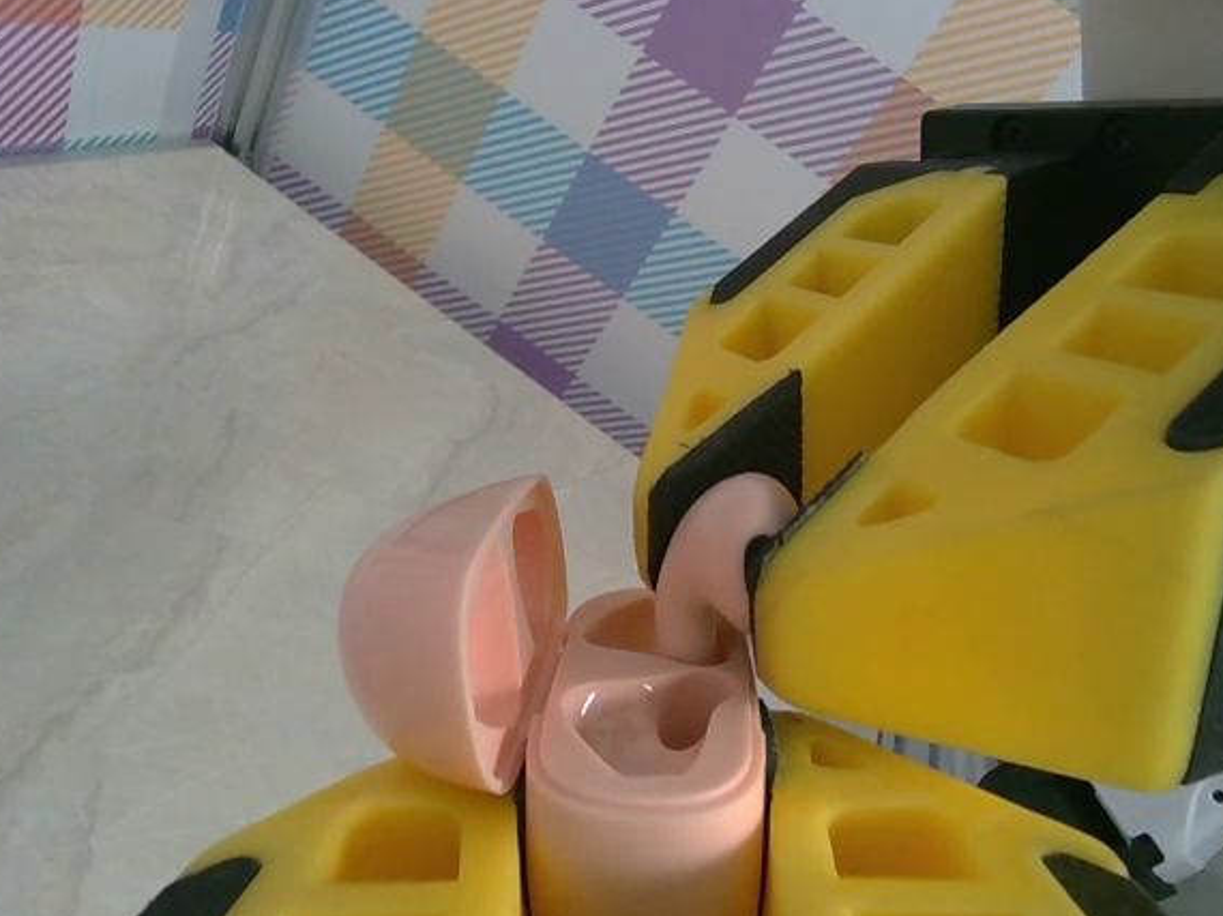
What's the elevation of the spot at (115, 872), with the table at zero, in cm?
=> 0.0 cm
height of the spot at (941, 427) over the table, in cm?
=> 33.4 cm
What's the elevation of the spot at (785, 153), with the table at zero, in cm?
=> 24.9 cm
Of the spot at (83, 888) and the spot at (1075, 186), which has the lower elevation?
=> the spot at (83, 888)
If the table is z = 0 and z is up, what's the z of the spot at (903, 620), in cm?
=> 32.2 cm
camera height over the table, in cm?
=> 35.7 cm
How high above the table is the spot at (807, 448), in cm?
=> 31.9 cm
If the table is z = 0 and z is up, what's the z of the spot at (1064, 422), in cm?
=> 34.0 cm
